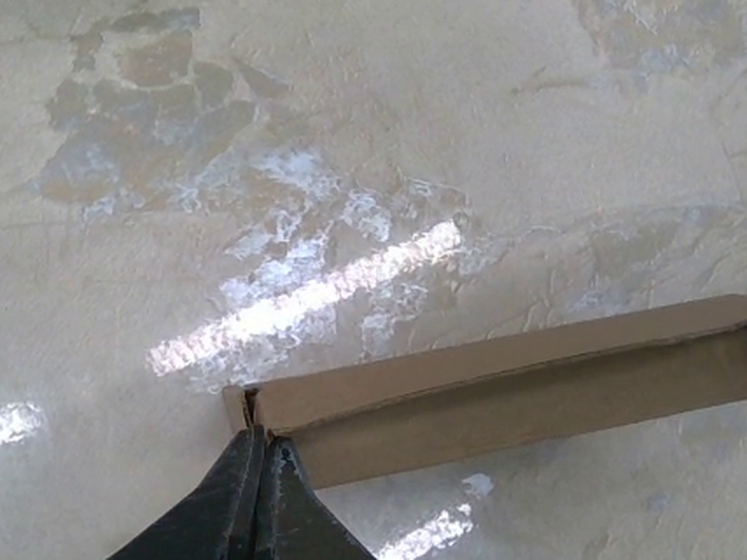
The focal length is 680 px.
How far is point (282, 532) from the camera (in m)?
0.09
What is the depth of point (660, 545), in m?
0.25
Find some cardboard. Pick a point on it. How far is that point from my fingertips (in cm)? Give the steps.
Where the fingertips would meet: pixel (265, 452), depth ≈ 14.8 cm
Cardboard: pixel (445, 405), depth ≈ 15.5 cm
Forward = object depth − fingertip depth = 15.5 − 14.8 = 0.7 cm
Right of the fingertips ≈ 4.0 cm
Down from the fingertips ≈ -1.0 cm
Distance = √(forward² + right² + down²) = √(0.7² + 4.0² + (-1.0)²) = 4.2 cm
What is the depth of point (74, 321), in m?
0.23
